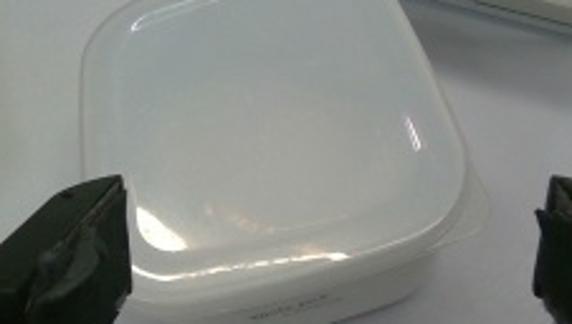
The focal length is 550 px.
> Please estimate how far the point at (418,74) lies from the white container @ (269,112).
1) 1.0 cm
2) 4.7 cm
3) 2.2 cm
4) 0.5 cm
2) 4.7 cm
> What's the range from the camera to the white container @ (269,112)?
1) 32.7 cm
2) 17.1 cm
2) 17.1 cm
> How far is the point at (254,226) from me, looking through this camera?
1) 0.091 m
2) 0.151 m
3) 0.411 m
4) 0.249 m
2) 0.151 m
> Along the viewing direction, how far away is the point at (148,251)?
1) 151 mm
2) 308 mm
1) 151 mm
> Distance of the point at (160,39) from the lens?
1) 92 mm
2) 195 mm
2) 195 mm
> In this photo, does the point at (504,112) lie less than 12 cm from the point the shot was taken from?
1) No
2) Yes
1) No
